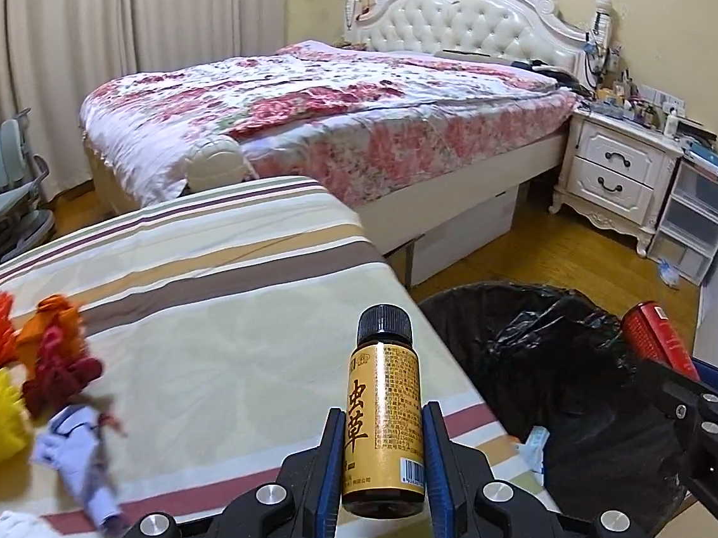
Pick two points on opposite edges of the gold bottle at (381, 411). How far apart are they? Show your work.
Real span ≈ 2.2 cm
Endpoints: (346, 411), (421, 411)
Span in pixels = 421 - 346 = 75 px
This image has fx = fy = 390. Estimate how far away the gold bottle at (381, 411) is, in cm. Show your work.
Depth = focal length × real span / span in pixels = 390 × 2.2 / 75 = 11.4 cm
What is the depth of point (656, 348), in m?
0.140
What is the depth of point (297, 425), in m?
0.166
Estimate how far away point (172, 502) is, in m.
0.131
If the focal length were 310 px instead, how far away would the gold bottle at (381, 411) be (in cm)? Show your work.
Depth = focal length × real span / span in pixels = 310 × 2.2 / 75 = 9.1 cm
